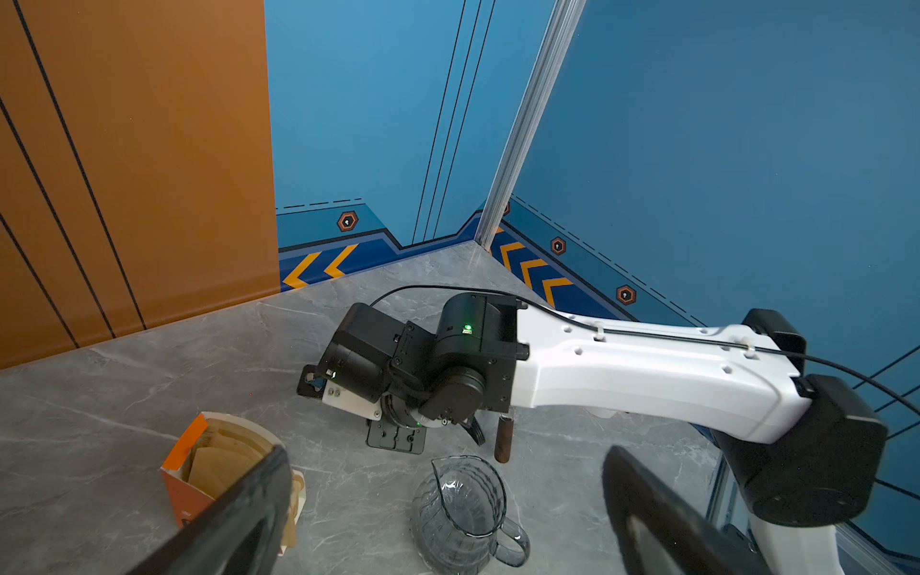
Query: How far do the arm's fingertips sit from the brown handle?
Result: 379 millimetres from the fingertips.
